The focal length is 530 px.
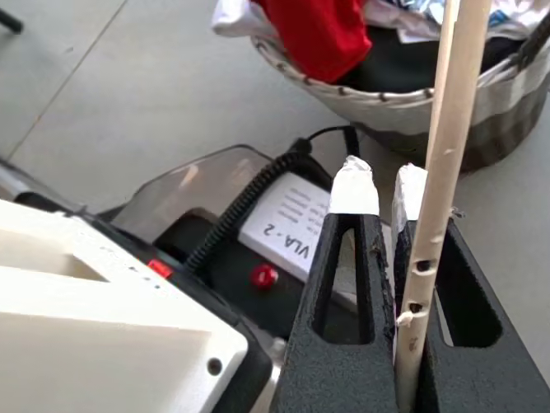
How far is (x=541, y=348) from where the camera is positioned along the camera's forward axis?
2.319 ft

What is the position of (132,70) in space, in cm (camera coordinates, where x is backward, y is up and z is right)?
(-109.2, 27.0, -27.7)

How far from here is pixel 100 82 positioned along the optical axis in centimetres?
111.1

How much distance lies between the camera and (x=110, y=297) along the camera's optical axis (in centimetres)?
31.0

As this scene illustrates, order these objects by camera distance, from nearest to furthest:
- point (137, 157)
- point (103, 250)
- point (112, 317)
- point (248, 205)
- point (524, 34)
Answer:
point (112, 317) < point (103, 250) < point (524, 34) < point (248, 205) < point (137, 157)

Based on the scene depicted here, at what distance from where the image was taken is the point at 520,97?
56.5cm

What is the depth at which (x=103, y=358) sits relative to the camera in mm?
282

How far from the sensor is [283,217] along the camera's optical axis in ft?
2.023

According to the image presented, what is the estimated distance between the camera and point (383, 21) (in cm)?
55.5

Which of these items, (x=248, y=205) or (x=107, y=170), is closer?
(x=248, y=205)

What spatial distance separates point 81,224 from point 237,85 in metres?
0.615

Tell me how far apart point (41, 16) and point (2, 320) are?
1160mm

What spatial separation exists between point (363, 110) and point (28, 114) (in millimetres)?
853

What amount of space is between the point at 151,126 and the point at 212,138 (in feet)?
0.442

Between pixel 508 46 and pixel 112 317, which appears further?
pixel 508 46

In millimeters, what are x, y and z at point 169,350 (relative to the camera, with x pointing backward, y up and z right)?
(-330, -86, -62)

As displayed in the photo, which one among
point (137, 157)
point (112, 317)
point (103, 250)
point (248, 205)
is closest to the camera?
point (112, 317)

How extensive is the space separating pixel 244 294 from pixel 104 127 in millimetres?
602

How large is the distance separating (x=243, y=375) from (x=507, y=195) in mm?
576

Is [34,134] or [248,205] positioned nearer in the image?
[248,205]

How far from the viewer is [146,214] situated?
0.695 m

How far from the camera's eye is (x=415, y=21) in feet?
1.754

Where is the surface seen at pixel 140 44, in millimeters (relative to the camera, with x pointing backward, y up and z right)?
(-1101, 325, -265)
